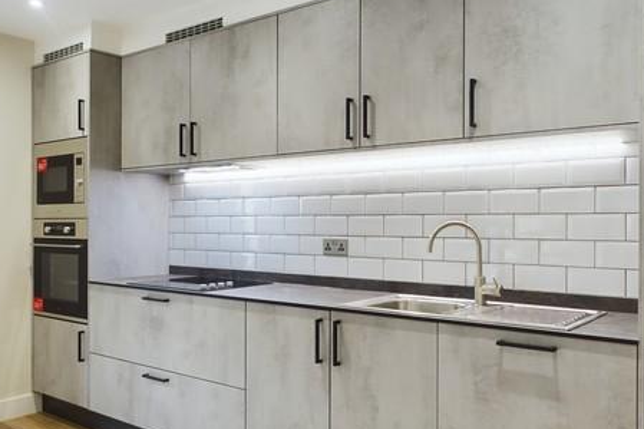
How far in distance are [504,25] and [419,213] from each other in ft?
3.21

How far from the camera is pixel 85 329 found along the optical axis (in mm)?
3837

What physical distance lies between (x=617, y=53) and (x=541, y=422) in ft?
4.22

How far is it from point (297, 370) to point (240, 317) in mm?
405

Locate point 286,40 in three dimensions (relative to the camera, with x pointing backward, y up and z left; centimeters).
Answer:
(-318, 87, 19)

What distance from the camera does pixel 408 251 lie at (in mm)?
3165

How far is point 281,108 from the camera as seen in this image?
126 inches

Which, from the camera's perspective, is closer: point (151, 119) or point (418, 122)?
point (418, 122)

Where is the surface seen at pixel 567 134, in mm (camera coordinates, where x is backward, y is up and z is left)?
(-2430, 297, -894)

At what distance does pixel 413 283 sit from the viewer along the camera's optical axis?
3.14m

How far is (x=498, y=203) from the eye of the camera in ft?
9.56

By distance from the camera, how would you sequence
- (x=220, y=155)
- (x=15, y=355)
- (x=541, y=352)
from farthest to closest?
(x=15, y=355)
(x=220, y=155)
(x=541, y=352)

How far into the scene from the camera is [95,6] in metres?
3.66

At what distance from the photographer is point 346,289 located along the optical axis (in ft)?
11.1

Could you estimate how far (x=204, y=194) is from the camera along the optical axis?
13.3ft

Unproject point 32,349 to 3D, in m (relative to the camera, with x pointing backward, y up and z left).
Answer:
(-4.24, -0.92, 2.00)

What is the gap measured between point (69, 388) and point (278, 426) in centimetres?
176

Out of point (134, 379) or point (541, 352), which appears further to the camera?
point (134, 379)

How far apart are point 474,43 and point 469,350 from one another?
1193 mm

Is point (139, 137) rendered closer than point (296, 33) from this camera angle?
No

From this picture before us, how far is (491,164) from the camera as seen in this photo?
2944 mm

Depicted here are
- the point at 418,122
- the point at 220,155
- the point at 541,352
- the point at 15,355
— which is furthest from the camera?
the point at 15,355

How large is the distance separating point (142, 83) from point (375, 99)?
5.67 feet
